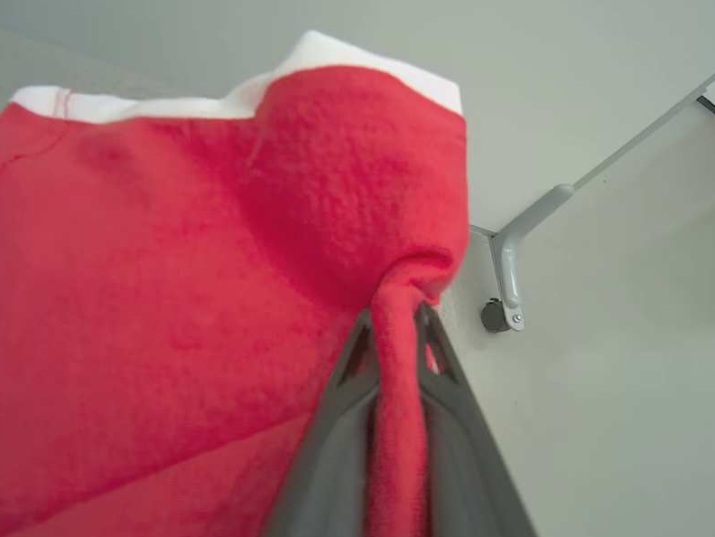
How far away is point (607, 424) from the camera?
817mm

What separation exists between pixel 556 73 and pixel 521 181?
203 mm

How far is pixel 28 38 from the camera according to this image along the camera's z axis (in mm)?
515

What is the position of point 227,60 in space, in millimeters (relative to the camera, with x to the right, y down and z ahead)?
(-155, -248, 543)

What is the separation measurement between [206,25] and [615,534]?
964 mm

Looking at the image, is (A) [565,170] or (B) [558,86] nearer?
(B) [558,86]

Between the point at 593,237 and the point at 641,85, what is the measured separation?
58.8cm

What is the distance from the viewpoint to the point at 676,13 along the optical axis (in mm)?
497

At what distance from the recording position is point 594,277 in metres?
1.020

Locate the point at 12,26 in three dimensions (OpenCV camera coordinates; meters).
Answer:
(-0.383, -0.268, 0.502)

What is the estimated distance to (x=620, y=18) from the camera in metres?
0.506

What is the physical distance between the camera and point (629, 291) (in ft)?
3.519

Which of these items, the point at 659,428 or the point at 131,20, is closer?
the point at 131,20

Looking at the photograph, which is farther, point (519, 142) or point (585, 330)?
point (585, 330)

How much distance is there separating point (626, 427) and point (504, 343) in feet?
1.087

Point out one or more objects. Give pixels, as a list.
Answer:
- garment [101,318]

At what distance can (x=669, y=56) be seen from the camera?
0.544m

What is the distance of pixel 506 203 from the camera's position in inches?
31.06
